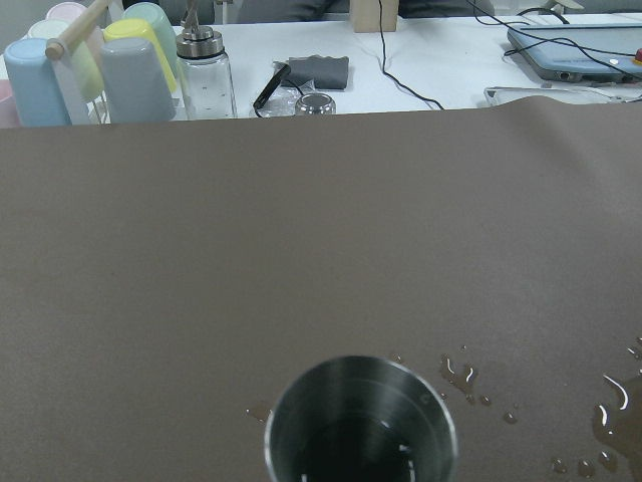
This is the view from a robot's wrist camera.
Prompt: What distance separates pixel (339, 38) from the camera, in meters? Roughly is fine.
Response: about 0.99 m

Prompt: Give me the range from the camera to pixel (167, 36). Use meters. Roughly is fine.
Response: about 0.60 m

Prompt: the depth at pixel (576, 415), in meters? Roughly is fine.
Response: about 0.24 m

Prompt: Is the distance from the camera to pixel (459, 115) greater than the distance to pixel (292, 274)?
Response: yep

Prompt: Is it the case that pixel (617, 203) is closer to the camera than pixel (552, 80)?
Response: yep

